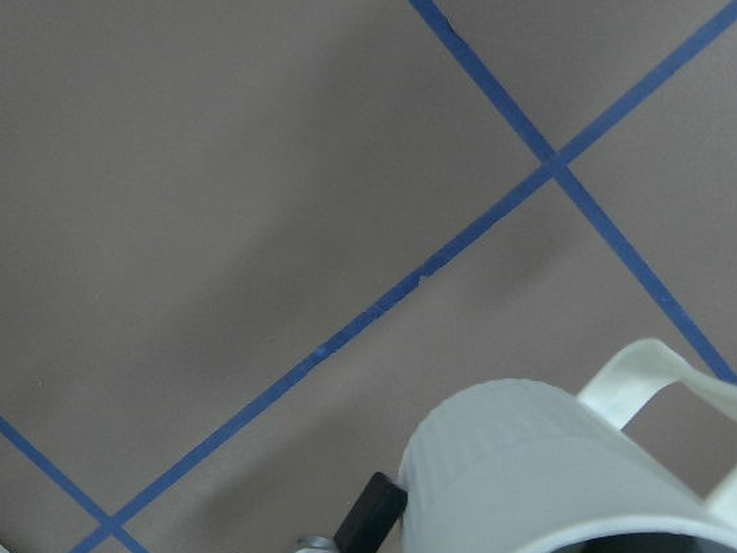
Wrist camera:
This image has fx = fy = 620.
Q: I need to know if the spot at column 555, row 329 is closer than 0.7 metres to the camera. (yes/no)
A: Yes.
Q: How long would a straight line from the spot at column 559, row 512 to the spot at column 680, row 283 be (m)? Digits only.
A: 0.264
Q: For this photo, is the spot at column 164, row 169 or the spot at column 559, row 512 closer to the camera?
A: spot at column 559, row 512
Q: What's the depth to the spot at column 433, row 331 (m)? Digits only.
A: 0.392
